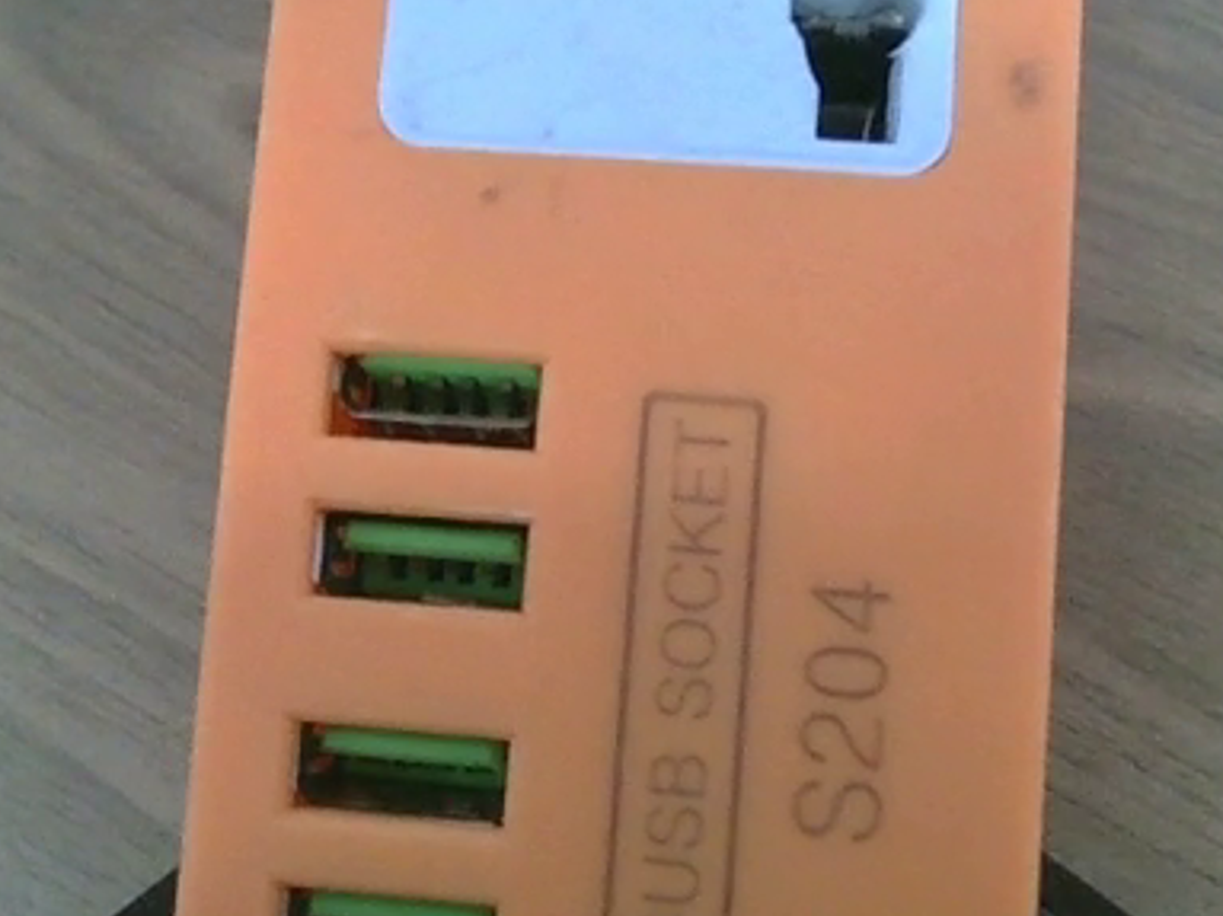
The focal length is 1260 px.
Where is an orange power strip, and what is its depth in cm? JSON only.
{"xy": [611, 856], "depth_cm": 7.1}
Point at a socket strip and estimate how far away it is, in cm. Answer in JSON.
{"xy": [601, 43], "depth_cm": 7.5}
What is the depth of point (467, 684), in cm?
7.2
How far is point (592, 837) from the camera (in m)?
0.071
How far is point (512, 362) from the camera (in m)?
0.074
